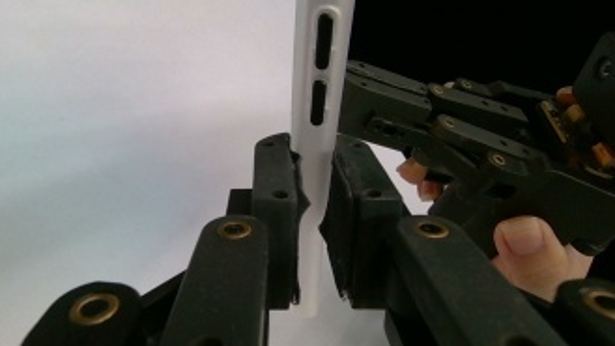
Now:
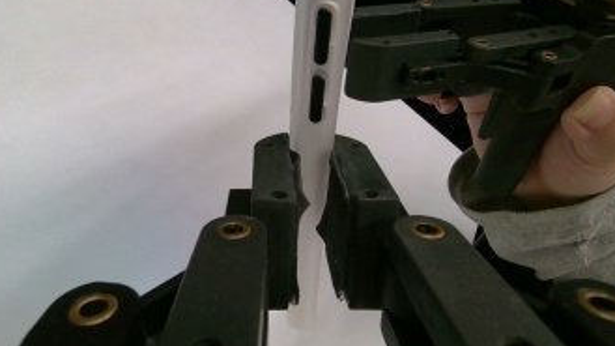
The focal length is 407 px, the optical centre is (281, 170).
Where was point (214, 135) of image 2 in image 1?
[215, 125]
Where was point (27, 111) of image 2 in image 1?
[32, 43]
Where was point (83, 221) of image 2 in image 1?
[62, 177]
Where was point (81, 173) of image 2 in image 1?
[73, 125]
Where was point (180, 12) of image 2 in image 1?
out of view
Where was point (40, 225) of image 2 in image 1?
[16, 168]
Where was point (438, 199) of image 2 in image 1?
hidden
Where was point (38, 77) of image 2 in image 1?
[53, 11]
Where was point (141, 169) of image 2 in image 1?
[135, 138]
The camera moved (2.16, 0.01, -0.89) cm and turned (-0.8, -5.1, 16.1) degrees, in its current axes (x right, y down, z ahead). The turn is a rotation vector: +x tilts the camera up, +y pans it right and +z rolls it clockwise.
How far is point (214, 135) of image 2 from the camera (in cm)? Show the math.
Same point in image 1: (215, 125)
Lens distortion: small
Corrected for the turn = (215, 125) rotated by (0.8, 5.1, -16.1) degrees = (241, 135)
Shift in x = 241 − 214 = 27 px
Pixels from centre = 241 − 281 = -40 px
Depth = (focal length × move right − pixels from centre × move ahead) / shift = (407 × 2.16 − (-40) × (-0.89)) / 27 = (879.12 − 35.6) / 27 = 843.52 / 27 = 31.2 cm
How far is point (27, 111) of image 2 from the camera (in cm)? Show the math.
Same point in image 1: (32, 43)
Lens distortion: small
Corrected for the turn = (32, 43) rotated by (0.8, 5.1, -16.1) degrees = (54, 109)
Shift in x = 54 − 27 = 27 px
Pixels from centre = 54 − 281 = -227 px
Depth = (focal length × move right − pixels from centre × move ahead) / shift = (407 × 2.16 − (-227) × (-0.89)) / 27 = (879.12 − 202.03) / 27 = 677.09 / 27 = 25.1 cm
